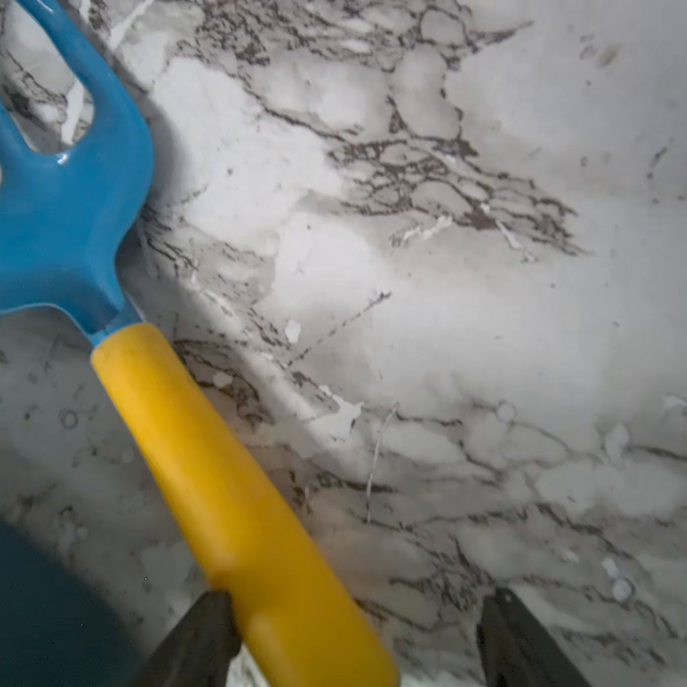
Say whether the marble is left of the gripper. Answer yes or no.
no
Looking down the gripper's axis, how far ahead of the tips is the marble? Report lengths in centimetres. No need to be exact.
5 cm
